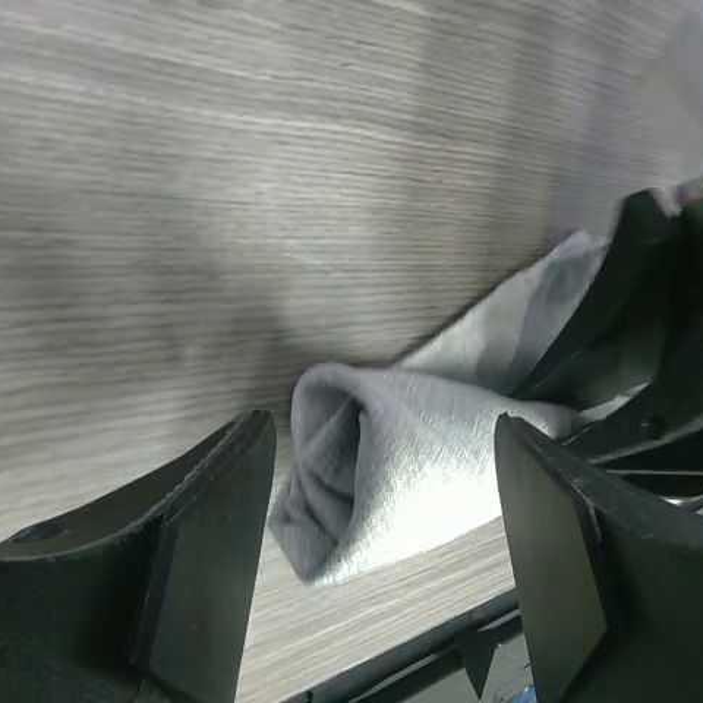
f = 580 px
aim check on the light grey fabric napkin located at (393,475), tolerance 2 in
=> yes
